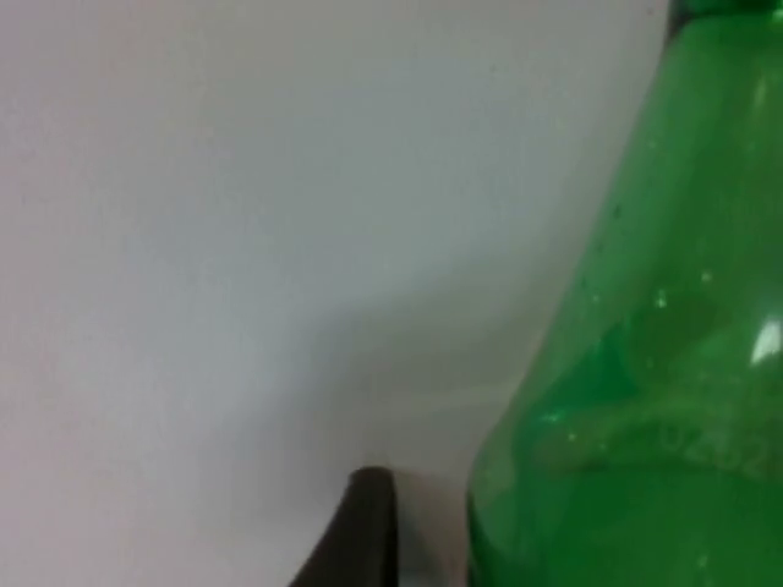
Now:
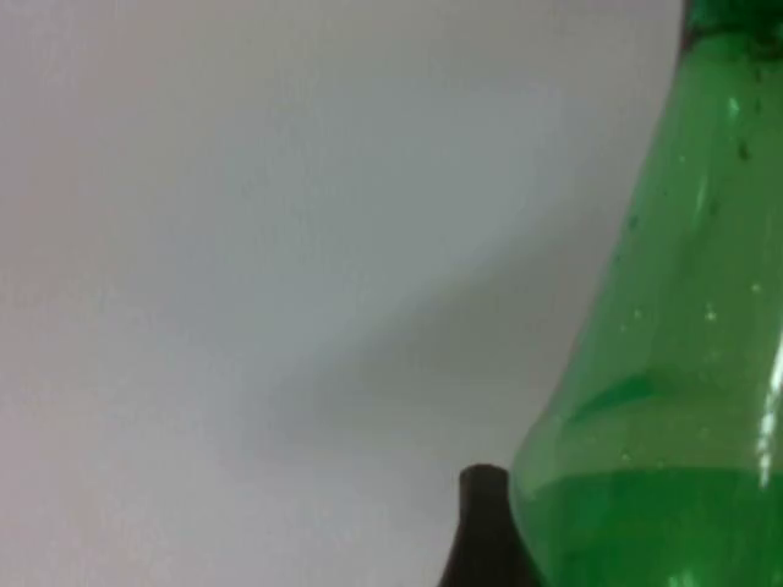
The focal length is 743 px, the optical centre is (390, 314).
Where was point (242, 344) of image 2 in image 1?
[298, 160]
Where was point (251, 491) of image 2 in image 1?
[300, 390]
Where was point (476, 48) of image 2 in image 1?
out of view
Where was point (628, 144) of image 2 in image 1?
out of view
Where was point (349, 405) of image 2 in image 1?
[461, 273]
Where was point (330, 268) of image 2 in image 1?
[454, 36]
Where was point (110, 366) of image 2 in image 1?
[86, 179]
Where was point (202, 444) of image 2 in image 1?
[229, 315]
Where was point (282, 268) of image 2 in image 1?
[370, 30]
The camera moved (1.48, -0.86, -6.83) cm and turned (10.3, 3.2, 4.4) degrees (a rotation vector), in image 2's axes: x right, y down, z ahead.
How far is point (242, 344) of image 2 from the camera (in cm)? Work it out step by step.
Same point in image 1: (298, 160)
Lens distortion: small
With the camera's turn undone = (298, 160) rotated by (-10.3, -3.2, -4.4) degrees = (251, 304)
Parallax in y = 304 − 344 = -40 px
Pixels from centre = 304 − 314 = -10 px
Depth = (focal length × move down − pixels from centre × move ahead) / parallax = (743 × (-0.86) − (-10) × (-6.83)) / (-40) = (-638.98 − 68.3) / (-40) = -707.28 / (-40) = 17.7 cm
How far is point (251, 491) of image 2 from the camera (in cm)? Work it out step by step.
Same point in image 1: (300, 390)
Lens distortion: small
With the camera's turn undone = (300, 390) rotated by (-10.3, -3.2, -4.4) degrees = (265, 539)
Parallax in y = 539 − 491 = 48 px
Pixels from centre = 539 − 314 = 225 px
Depth = (focal length × move down − pixels from centre × move ahead) / parallax = (743 × (-0.86) − 225 × (-6.83)) / 48 = (-638.98 − (-1536.75)) / 48 = 897.77 / 48 = 18.7 cm
